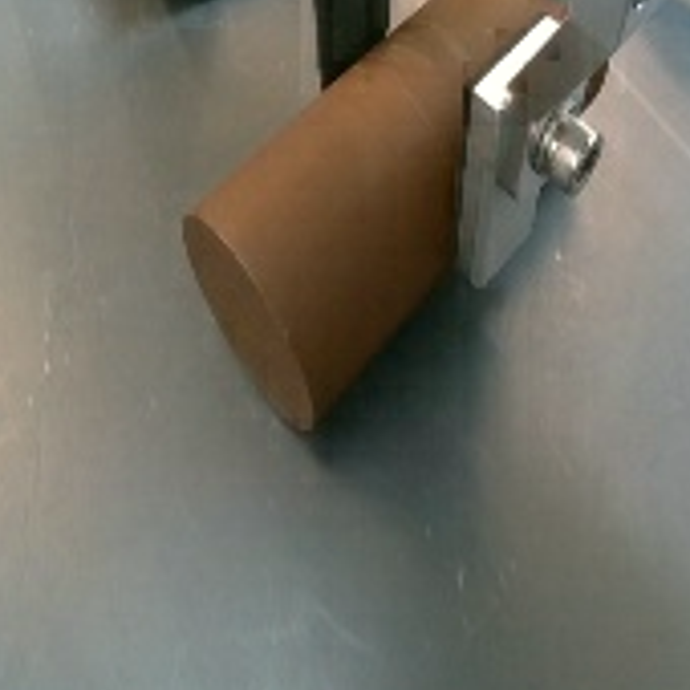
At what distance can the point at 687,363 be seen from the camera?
143 millimetres

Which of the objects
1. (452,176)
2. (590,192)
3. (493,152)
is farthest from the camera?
(590,192)

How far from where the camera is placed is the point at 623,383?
0.465 ft

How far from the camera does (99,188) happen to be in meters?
0.18

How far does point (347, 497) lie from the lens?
13.5 cm

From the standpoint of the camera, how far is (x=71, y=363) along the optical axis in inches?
6.02

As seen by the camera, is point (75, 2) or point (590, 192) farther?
point (75, 2)

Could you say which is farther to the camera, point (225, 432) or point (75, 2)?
point (75, 2)

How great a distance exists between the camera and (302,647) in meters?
0.12

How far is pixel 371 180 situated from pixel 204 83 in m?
0.09

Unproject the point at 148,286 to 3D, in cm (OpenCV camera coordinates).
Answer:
(-4.9, -1.1, 16.1)

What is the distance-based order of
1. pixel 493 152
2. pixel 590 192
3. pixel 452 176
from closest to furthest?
pixel 493 152 < pixel 452 176 < pixel 590 192

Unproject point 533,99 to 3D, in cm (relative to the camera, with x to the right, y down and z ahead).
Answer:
(3.3, -3.3, 10.8)

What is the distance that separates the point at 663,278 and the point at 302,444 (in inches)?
3.70

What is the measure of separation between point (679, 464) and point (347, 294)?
0.253 ft

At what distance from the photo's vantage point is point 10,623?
0.13m

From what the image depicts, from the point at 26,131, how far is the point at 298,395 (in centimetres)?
11.3

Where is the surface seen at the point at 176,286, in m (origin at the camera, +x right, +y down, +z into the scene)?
(-0.042, -0.011, 0.160)

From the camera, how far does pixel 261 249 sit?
11.9cm

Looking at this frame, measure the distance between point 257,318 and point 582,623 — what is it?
0.08m

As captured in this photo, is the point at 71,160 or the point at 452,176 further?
the point at 71,160

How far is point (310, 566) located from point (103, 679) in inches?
1.61

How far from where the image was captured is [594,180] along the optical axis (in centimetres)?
16.7
